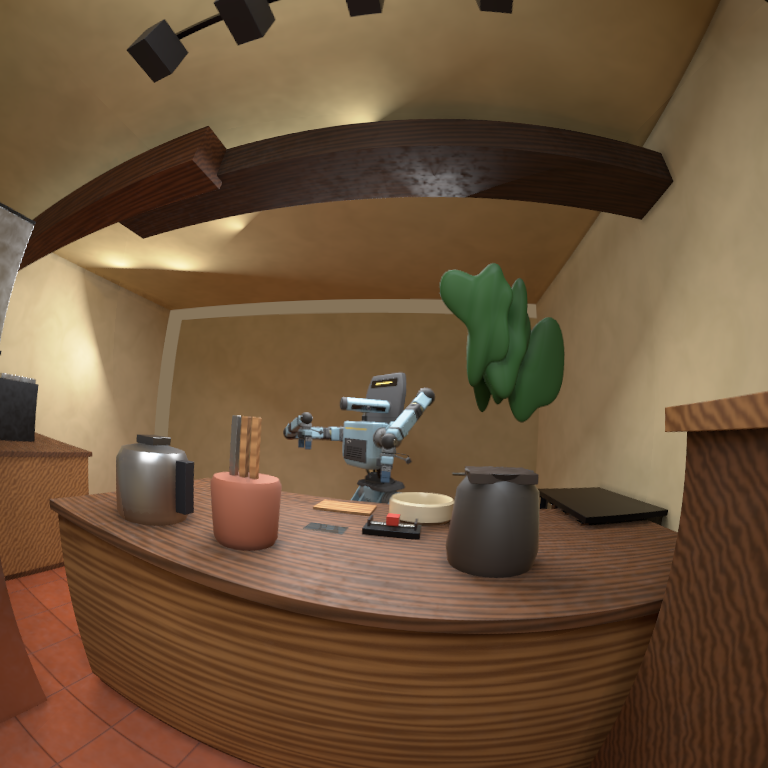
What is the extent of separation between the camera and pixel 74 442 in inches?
114.41

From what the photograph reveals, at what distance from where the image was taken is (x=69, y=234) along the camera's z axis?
61.60 inches

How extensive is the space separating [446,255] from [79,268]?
4187 millimetres

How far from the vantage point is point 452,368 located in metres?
4.556

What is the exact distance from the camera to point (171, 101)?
44.14 inches

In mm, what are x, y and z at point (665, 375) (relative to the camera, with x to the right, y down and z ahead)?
(1400, -42, 1320)

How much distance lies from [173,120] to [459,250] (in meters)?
2.394

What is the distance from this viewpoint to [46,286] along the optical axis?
2383 mm

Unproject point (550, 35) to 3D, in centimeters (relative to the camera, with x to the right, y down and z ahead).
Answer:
(67.5, -141.2, 76.2)

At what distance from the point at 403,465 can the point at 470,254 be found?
2808mm

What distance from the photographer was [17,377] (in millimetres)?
1631

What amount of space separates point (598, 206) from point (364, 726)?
2.366 metres

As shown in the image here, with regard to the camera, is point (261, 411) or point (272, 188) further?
point (261, 411)

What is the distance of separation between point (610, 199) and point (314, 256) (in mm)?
2515

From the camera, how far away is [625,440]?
1700 millimetres

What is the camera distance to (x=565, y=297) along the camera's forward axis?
2797 millimetres

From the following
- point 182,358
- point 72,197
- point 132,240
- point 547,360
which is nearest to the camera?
point 547,360

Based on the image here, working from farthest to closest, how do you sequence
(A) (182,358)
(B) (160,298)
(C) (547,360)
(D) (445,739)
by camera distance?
(A) (182,358), (B) (160,298), (C) (547,360), (D) (445,739)

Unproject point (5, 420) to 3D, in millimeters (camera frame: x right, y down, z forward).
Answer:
(-2921, 282, 1491)

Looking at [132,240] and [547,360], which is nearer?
[547,360]

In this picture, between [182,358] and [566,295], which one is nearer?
[566,295]

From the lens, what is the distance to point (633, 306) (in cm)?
162.5

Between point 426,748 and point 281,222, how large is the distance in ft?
10.246
